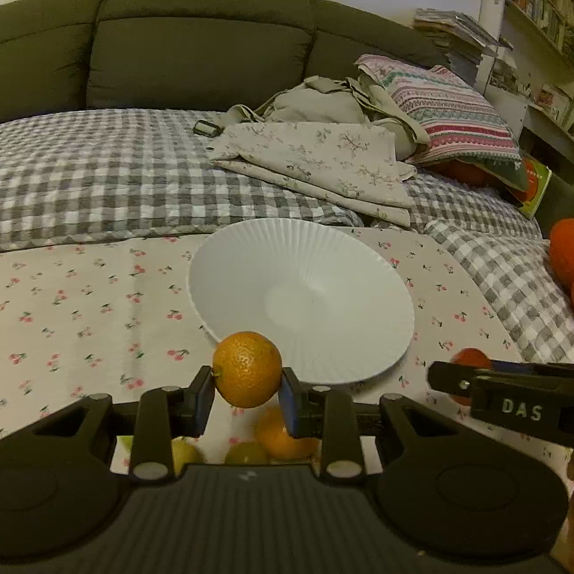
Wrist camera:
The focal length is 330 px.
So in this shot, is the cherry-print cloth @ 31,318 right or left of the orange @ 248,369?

left

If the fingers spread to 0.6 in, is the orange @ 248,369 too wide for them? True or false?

True.

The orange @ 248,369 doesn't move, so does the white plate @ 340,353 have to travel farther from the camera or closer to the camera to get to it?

closer

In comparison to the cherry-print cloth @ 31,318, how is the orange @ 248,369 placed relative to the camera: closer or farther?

closer

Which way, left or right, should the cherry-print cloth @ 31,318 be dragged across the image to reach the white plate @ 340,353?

right

